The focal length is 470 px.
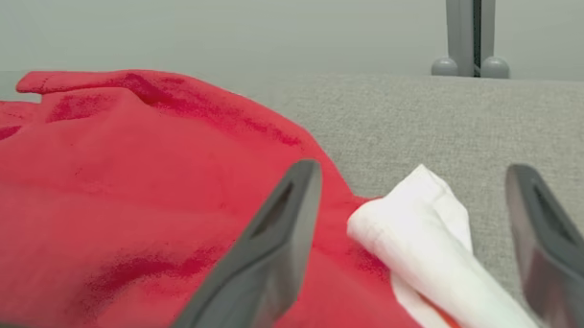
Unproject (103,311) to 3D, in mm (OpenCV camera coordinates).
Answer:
(-71, 57, 207)

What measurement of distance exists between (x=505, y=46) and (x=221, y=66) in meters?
0.457

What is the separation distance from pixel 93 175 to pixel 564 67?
1.848 ft

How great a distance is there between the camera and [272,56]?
761mm

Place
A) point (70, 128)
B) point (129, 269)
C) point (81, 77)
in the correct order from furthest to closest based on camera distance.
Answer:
point (81, 77), point (70, 128), point (129, 269)

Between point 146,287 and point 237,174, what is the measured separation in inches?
2.88

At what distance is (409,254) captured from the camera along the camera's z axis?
0.156 m

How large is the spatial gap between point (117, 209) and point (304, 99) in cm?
17.9

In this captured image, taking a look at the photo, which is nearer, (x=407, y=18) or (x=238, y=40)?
(x=407, y=18)

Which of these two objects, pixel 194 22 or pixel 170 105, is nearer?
pixel 170 105

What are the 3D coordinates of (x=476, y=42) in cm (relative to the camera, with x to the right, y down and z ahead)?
(25.4, -17.2, 61.7)

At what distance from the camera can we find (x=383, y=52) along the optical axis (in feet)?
2.199

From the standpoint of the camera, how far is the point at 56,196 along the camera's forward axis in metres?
0.235

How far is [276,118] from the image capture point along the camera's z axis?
285 mm

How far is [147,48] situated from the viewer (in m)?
0.871

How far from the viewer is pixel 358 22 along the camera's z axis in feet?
2.167

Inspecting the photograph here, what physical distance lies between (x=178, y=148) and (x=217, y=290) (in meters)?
0.196

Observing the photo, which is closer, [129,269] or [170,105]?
[129,269]

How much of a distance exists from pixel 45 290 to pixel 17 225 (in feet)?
0.109

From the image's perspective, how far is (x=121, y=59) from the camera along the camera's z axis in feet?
2.980

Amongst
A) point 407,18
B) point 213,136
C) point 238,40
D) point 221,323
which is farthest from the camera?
point 238,40

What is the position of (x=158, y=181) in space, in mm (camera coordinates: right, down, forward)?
(-64, 9, 258)

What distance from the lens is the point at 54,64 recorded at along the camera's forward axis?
1.003 m
